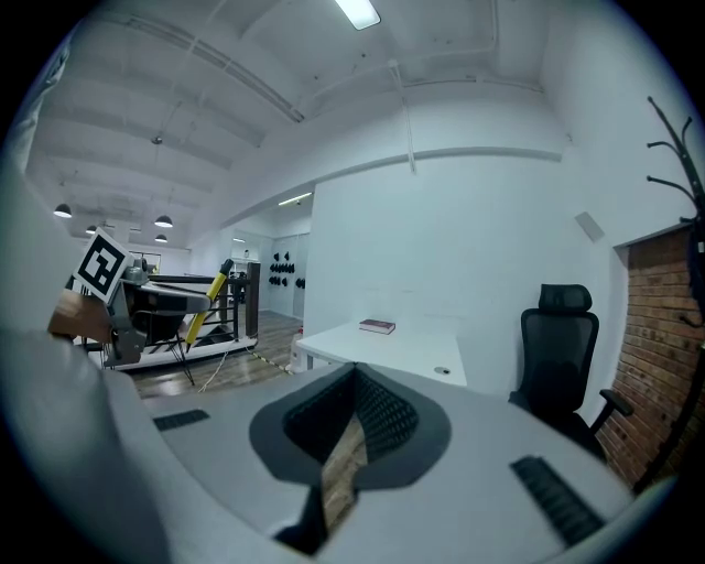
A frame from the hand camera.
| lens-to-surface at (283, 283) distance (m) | 4.85 |
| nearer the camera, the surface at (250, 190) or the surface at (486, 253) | surface at (486, 253) |
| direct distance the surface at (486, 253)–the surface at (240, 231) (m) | 5.75 |
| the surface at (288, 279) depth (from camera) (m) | 4.76 |
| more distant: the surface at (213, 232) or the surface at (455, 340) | surface at (213, 232) |
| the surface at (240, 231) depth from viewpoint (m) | 4.41 |
